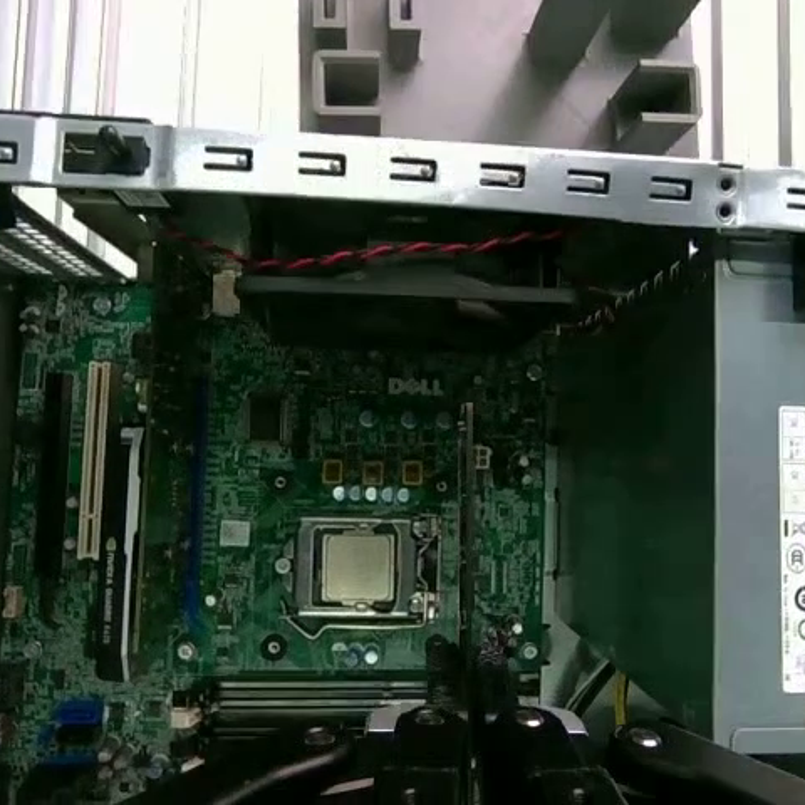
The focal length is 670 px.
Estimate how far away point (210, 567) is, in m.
0.303
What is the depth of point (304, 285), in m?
0.172
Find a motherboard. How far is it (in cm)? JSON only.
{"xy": [235, 557], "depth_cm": 30.4}
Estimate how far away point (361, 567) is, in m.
0.303
